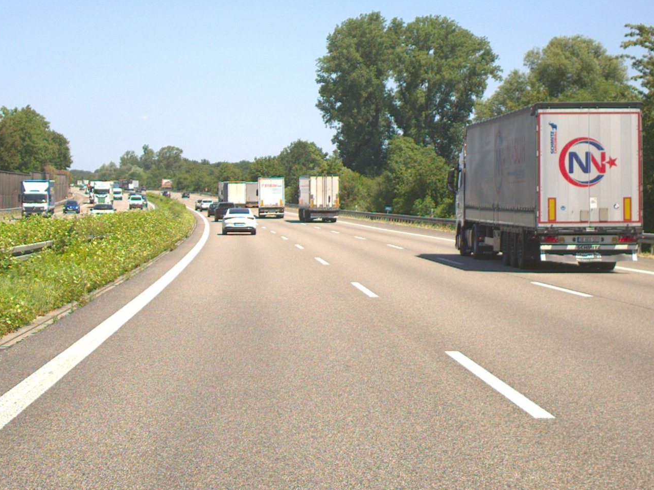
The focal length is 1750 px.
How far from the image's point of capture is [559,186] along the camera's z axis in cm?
4051

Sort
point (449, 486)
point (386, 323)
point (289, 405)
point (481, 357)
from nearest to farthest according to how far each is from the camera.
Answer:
point (449, 486)
point (289, 405)
point (481, 357)
point (386, 323)

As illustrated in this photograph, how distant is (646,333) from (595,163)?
19.4 meters

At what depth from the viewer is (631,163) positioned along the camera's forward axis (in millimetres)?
40955

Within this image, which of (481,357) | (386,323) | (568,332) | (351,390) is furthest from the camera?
(386,323)

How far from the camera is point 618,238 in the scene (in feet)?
135

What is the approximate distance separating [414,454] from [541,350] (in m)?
8.22

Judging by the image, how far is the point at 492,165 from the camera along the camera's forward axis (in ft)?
172

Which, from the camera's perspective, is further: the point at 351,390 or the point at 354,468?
the point at 351,390

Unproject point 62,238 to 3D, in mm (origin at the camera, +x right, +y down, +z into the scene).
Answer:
(-5524, -130, 36443)

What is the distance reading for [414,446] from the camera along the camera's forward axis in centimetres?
1133

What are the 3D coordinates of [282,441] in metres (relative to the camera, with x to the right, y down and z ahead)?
(-0.30, 1.30, 11.69)

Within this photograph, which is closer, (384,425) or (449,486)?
(449,486)

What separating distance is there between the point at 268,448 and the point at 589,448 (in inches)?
82.1

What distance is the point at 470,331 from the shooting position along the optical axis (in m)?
22.2

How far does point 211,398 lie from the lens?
1425cm

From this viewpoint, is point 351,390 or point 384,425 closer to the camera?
point 384,425

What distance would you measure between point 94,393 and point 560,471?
540 centimetres

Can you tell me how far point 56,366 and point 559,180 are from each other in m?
25.2

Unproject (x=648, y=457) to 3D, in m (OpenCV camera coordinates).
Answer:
(2.01, 1.32, 11.03)

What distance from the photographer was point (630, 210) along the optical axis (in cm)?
4094

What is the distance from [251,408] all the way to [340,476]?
11.7ft

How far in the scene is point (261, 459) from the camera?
10847mm
